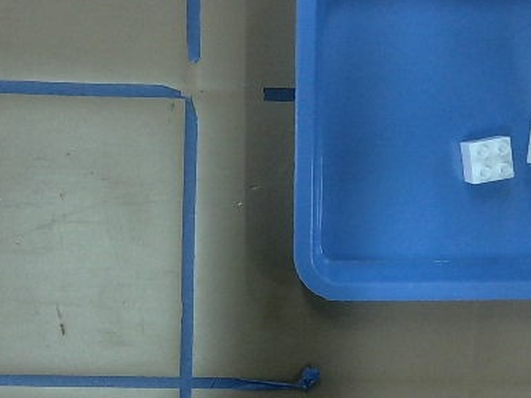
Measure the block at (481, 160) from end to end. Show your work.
Physical size ~ 3.7 cm
Endpoints: (462, 163), (511, 156)
Apparent size = sqrt((511 - 462)**2 + (163 - 156)**2) = 49 px
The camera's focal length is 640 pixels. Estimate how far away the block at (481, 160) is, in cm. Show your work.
Depth = focal length * physical size / apparent size = 640 * 3.7 / 49 = 48.3 cm
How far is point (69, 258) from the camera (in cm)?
51.7
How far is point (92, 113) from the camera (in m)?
0.500
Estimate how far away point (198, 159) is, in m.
0.506
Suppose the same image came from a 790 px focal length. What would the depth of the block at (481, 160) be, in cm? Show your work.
Depth = focal length * physical size / apparent size = 790 * 3.7 / 49 = 59.7 cm
